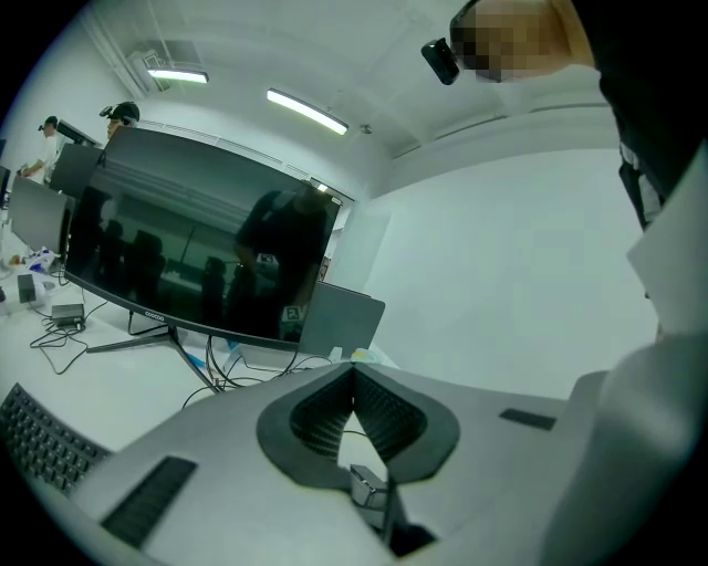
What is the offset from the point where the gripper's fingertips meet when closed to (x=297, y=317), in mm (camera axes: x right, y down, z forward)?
(-132, 27, 243)

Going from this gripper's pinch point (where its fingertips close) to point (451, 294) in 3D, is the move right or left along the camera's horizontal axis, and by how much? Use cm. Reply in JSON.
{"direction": "right", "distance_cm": 76.0}

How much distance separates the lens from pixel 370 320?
58.3 centimetres

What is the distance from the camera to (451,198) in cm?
139.9

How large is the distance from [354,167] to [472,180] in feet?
7.02

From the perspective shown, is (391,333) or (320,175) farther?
(320,175)

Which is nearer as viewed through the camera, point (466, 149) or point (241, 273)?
point (241, 273)

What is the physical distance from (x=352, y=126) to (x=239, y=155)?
3.35 meters

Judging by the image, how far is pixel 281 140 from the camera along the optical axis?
2.09m

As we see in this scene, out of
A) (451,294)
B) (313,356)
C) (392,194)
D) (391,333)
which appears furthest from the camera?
(392,194)

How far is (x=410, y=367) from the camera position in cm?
129.2

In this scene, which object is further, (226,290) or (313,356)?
(313,356)

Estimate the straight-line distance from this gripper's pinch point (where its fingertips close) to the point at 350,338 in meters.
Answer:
0.48

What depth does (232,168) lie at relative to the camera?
0.813 feet

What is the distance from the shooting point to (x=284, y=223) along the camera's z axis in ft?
1.04

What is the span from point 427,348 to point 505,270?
0.82m

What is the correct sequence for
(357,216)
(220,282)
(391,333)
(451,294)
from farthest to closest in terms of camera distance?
(357,216)
(391,333)
(451,294)
(220,282)

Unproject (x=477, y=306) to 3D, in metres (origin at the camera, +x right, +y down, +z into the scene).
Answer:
(0.855, 0.174, 0.992)

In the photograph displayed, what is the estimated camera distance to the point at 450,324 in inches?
44.22

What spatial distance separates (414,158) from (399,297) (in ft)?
8.38

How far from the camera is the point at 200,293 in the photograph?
250 millimetres

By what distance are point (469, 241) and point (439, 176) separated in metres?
0.99

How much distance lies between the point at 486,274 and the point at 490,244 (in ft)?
0.76

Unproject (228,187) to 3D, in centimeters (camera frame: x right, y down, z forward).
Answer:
(-23.9, -18.1, 25.0)

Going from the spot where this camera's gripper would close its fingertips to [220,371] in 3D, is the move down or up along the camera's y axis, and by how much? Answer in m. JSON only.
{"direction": "down", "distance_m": 0.117}

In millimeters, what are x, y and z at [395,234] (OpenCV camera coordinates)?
(530, -591, 2025)

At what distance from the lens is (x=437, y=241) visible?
1.44 metres
